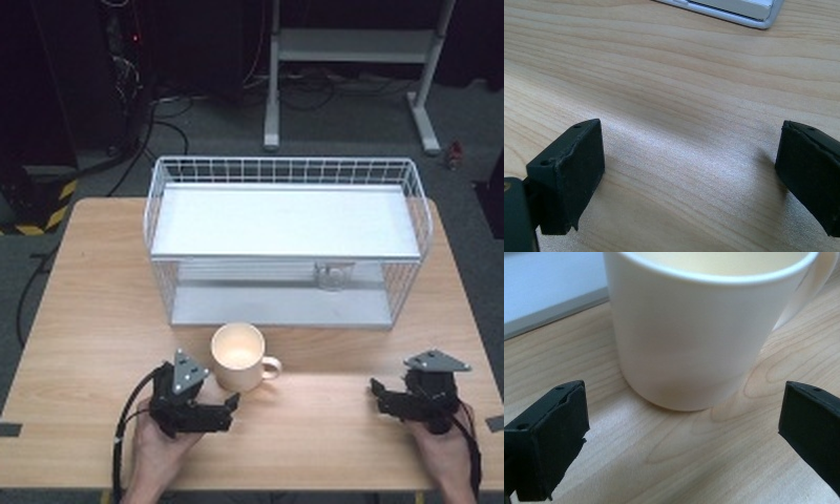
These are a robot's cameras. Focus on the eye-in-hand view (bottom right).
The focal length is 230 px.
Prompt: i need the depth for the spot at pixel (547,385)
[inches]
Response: 5.6 in

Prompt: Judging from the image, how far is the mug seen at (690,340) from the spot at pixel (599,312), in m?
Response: 0.121 m

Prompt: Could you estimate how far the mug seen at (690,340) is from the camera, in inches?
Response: 3.5 in

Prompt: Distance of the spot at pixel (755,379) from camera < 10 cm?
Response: no

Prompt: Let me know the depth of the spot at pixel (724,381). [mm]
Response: 121 mm

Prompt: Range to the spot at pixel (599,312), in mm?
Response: 182 mm

